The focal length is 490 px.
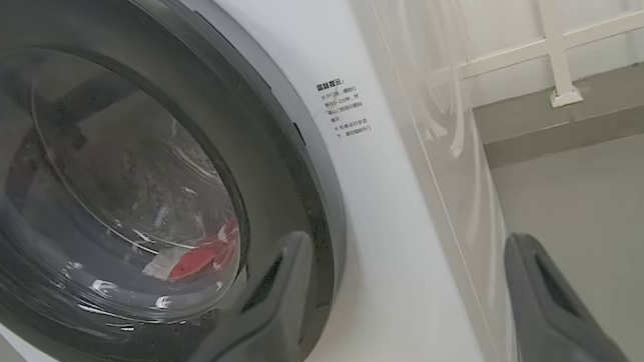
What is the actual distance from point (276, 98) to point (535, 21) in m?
0.975

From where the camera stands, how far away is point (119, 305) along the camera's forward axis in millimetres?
594

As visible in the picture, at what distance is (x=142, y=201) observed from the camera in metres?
0.634

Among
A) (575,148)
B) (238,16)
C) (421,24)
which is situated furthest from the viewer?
(575,148)

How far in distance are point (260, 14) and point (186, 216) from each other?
1.086 feet

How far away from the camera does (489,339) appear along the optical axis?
18.96 inches

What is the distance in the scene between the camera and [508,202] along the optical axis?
100.6cm

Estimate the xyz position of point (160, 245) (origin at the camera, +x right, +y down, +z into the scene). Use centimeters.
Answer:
(-20.2, 8.2, 65.1)

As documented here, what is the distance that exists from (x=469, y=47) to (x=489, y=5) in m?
0.109

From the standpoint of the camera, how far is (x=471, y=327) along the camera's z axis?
0.460 meters

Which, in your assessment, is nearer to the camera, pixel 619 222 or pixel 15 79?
pixel 15 79

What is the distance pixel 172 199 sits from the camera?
618 millimetres

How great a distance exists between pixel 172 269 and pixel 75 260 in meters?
0.107

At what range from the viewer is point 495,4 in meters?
1.114

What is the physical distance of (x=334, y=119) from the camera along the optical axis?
0.390 m

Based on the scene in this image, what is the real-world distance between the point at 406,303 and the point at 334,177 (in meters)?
0.152

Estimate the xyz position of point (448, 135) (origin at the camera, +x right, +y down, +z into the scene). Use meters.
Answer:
(0.136, -0.049, 0.515)

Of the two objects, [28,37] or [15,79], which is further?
[15,79]

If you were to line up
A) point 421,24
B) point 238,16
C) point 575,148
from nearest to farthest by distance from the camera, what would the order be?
point 238,16
point 421,24
point 575,148

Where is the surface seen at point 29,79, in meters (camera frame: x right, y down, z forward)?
(-0.310, -0.109, 0.557)

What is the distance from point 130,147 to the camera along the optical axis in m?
0.589

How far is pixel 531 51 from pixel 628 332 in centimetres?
70.3

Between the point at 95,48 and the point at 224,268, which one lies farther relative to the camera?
the point at 224,268
